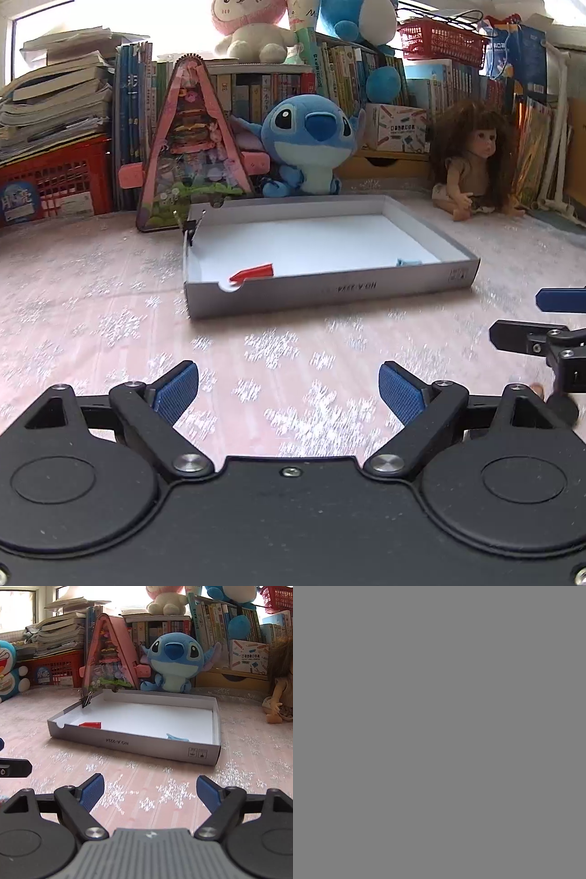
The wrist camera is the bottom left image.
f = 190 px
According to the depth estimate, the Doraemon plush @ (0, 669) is 0.537 m from the camera.
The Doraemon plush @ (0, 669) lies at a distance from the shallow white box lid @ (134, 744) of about 0.637 m.
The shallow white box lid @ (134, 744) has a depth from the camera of 0.286 m.
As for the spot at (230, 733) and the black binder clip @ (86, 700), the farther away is the black binder clip @ (86, 700).
